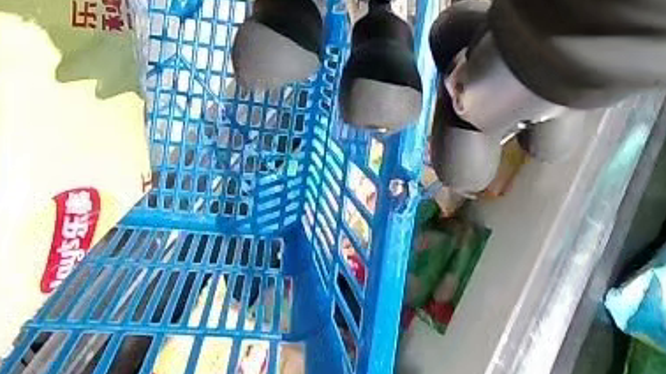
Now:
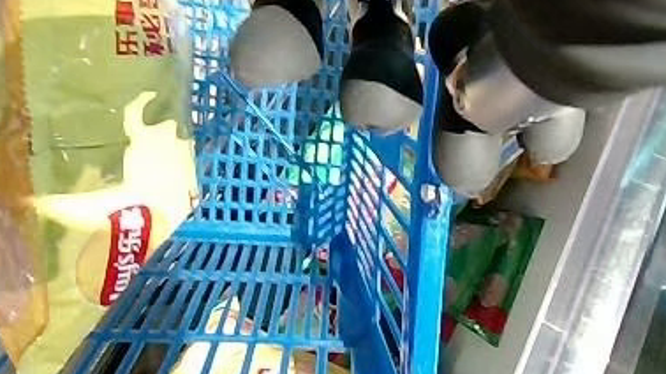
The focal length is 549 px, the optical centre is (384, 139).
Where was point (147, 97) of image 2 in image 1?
moved
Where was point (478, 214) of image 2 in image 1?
[441, 223]
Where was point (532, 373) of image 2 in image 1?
[497, 366]
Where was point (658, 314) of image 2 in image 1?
[591, 322]
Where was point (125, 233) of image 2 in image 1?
moved
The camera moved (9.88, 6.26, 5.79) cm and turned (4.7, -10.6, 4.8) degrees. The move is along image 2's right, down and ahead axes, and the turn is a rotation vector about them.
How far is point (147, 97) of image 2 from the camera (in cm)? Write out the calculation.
Same point in image 1: it moved, so can't triangulate
Estimated depth ≈ 20.3 cm
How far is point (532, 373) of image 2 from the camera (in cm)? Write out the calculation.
Same point in image 1: (497, 366)
Lens distortion: small
Corrected for the turn = (497, 366) rotated by (-4.7, 10.6, -4.8) degrees = (638, 421)
Disparity in x = 638 − 532 = 106 px
Pixels from centre = 638 − 384 = 254 px
Depth = (focal length × move right − pixels from centre × move ahead) ÷ disparity = (549 × 9.88 − 254 × 5.79) ÷ 106 = (5424.12 − 1470.66) ÷ 106 = 3953.46 ÷ 106 = 37.3 cm
